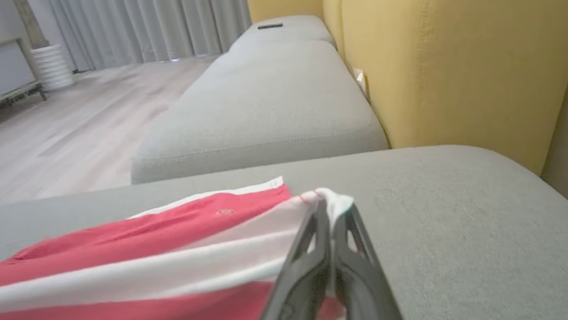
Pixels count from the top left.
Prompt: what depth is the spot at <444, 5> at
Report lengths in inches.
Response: 20.0 inches

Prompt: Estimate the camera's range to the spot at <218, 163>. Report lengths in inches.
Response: 27.8 inches

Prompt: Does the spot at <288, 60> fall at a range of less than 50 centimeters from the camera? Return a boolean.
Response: false

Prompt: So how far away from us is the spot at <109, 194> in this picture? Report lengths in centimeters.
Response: 52.0 centimeters

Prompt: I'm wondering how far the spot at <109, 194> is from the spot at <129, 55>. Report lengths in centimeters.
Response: 391.5 centimeters

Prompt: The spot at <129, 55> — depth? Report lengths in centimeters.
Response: 396.0 centimeters

